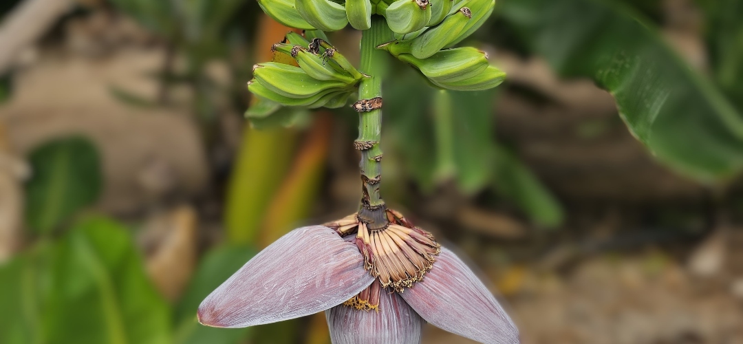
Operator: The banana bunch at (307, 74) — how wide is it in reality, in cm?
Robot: 7.4 cm
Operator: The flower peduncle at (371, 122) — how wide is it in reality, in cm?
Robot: 2.0 cm
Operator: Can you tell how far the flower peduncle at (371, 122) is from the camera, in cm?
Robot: 71.8 cm
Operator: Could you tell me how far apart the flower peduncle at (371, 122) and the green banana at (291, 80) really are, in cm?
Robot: 9.9 cm
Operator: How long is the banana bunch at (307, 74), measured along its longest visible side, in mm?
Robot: 108 mm
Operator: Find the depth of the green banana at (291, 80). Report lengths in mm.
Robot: 760 mm
